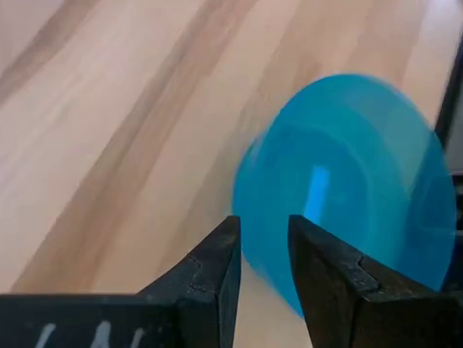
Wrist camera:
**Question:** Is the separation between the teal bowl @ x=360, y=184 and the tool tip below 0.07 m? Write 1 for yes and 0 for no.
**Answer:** 0

